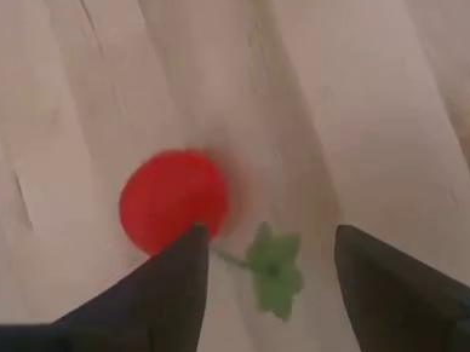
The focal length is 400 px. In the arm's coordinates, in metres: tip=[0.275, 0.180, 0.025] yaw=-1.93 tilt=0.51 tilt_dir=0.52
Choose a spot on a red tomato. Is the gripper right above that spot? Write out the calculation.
Red tomato: at (173, 197)
Where the gripper would land: (309, 218)
Error right in the picture ≈ -0.042 m
Error up in the picture ≈ 0.008 m
Picture right, in the arm's axes = (cos(yaw), sin(yaw)) = (cos(-1.93), sin(-1.93)) = (-0.352, -0.936)
Picture up, in the arm's axes = (-sin(yaw), cos(yaw)) = (0.936, -0.352)
Move = error right * picture right + error up * picture up = -0.042 * (-0.352, -0.936) + 0.008 * (0.936, -0.352) = (0.022, 0.036) m
Target = tip + move = (0.275, 0.180) + (0.022, 0.036) = (0.297, 0.216) m
Length of the move = sqrt(0.022^2 + 0.036^2) = 0.042 m
Lined up (within 0.02 m)? 0.042 >= 0.02, so no
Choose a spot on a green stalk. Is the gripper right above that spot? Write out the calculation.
Green stalk: at (274, 267)
Where the gripper would land: (309, 218)
Error right in the picture ≈ -0.012 m
Error up in the picture ≈ -0.019 m
Picture right, in the arm's axes = (cos(yaw), sin(yaw)) = (cos(-1.93), sin(-1.93)) = (-0.352, -0.936)
Picture up, in the arm's axes = (-sin(yaw), cos(yaw)) = (0.936, -0.352)
Move = error right * picture right + error up * picture up = -0.012 * (-0.352, -0.936) + (-0.019) * (0.936, -0.352) = (-0.014, 0.018) m
Target = tip + move = (0.275, 0.180) + (-0.014, 0.018) = (0.261, 0.198) m
Length of the move = sqrt((-0.014)^2 + 0.018^2) = 0.023 m
Lined up (within 0.02 m)? 0.023 >= 0.02, so no
